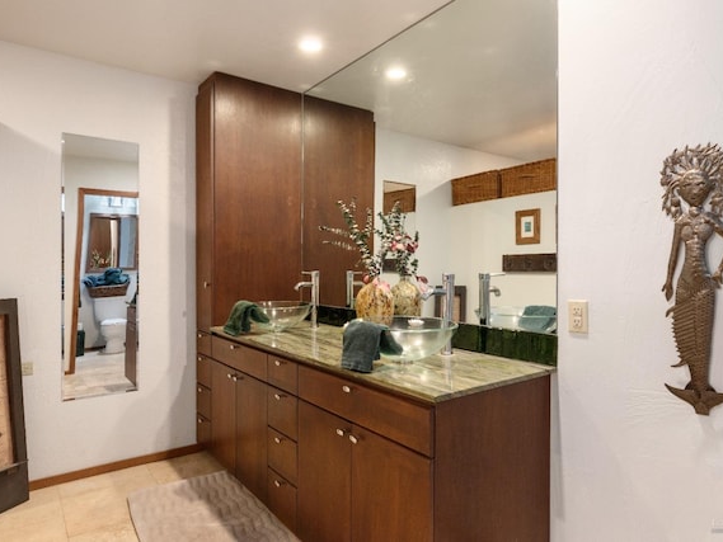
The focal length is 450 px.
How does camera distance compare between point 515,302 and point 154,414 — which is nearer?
point 515,302

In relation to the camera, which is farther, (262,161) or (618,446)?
(262,161)

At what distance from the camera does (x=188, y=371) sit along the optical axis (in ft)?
10.6

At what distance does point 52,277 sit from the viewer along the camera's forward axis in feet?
9.06

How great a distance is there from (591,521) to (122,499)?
2.46 m

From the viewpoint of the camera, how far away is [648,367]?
1.55m

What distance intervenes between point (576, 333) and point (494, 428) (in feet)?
1.62

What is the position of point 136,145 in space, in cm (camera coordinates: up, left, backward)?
(85, 152, -304)

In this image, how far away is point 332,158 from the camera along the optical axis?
3158mm

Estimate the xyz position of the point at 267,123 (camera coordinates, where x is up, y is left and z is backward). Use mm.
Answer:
(1050, 671, -3223)

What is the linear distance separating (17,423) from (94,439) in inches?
19.3

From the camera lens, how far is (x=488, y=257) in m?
2.12

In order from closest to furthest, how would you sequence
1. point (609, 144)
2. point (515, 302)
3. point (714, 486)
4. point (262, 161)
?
point (714, 486), point (609, 144), point (515, 302), point (262, 161)

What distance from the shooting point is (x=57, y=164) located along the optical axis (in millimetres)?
2765

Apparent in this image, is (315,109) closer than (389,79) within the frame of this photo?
No

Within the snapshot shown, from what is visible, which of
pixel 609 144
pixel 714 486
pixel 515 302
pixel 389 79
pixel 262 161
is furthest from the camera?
pixel 262 161

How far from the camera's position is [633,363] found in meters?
1.59

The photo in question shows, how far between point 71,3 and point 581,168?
2.50 meters

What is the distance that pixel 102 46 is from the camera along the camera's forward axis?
266 cm

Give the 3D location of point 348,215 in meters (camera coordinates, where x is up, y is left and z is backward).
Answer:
(0.33, 0.08, -2.66)

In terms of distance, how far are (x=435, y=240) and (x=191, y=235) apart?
183 cm

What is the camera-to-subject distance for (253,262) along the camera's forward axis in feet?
10.4

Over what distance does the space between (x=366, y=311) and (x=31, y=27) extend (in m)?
2.40
